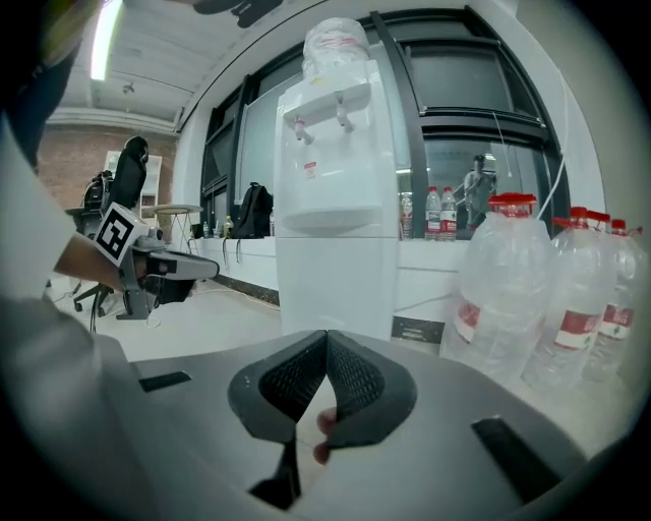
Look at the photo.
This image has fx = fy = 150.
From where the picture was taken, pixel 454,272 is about 43.0 centimeters away.
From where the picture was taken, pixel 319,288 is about 35.1 centimeters away.
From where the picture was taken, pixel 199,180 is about 181.3 centimeters away.
